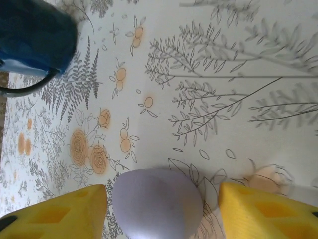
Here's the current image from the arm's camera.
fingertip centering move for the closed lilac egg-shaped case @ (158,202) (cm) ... left 0.2; down 0.9
